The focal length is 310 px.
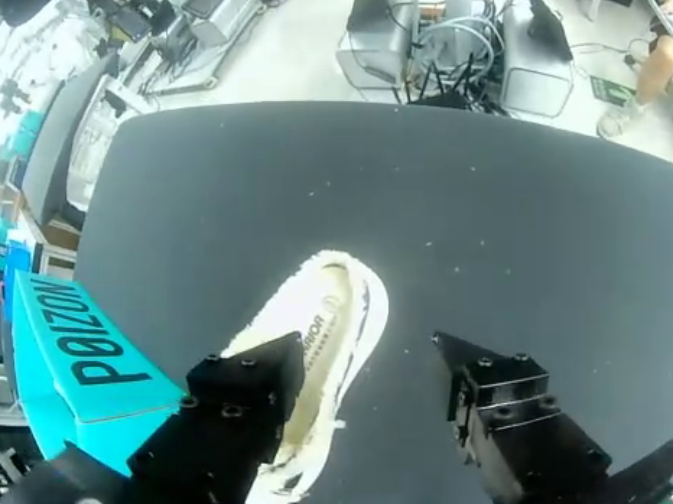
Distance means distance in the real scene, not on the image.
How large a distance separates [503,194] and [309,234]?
0.178 m

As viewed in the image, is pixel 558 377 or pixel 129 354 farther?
pixel 129 354

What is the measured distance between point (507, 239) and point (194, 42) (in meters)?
2.271

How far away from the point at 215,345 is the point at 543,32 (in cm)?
112.1

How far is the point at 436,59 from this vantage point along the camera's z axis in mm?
839

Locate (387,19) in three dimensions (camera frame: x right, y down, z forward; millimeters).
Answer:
(158, -784, 803)

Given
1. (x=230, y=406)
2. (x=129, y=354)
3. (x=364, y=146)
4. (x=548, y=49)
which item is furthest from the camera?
(x=548, y=49)

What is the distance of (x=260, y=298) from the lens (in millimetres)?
290

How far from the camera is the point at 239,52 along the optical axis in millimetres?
1482

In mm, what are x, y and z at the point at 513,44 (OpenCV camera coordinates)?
(539, -640, 663)

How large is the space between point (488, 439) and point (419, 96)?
110.1 centimetres

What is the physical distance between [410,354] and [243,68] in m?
1.721

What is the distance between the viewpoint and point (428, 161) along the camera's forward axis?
10.08 inches

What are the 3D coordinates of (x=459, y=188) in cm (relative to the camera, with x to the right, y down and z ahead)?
(10.5, -5.4, 24.2)

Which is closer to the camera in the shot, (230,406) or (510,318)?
(230,406)

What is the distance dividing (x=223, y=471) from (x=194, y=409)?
0.084 ft

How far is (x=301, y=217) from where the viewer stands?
0.289m

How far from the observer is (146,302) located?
35.2 centimetres

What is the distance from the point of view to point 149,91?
1626 mm

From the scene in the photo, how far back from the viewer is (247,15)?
57.34 inches

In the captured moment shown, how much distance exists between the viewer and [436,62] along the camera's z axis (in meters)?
0.850

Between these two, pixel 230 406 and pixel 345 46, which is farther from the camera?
pixel 345 46

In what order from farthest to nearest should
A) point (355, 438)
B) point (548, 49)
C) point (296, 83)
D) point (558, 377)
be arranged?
point (296, 83), point (548, 49), point (355, 438), point (558, 377)
